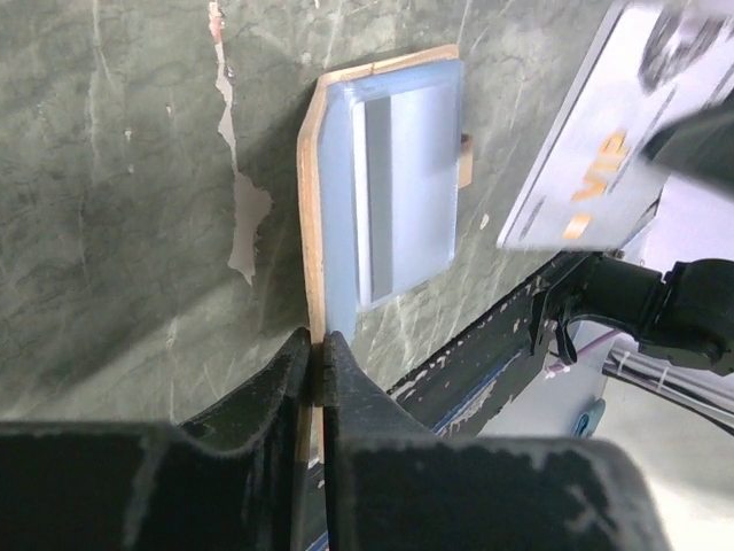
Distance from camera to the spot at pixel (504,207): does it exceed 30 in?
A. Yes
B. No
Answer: B
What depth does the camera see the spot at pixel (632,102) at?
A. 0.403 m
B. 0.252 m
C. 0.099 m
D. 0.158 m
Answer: D
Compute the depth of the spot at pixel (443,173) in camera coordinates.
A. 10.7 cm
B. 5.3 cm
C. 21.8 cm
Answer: C
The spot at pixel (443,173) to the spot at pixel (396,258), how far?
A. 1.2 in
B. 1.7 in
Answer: B
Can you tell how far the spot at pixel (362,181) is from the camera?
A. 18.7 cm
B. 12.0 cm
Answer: A
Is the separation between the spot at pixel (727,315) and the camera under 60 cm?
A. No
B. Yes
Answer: B
